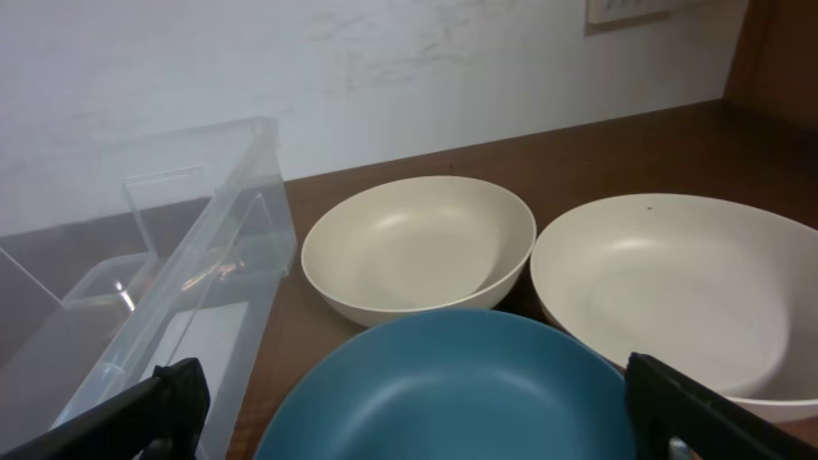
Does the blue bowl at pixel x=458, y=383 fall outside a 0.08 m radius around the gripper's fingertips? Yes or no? Yes.
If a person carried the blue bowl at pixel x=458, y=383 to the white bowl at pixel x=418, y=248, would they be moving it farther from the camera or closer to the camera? Farther.
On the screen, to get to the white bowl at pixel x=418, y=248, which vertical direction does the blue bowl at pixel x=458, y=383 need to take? Up.
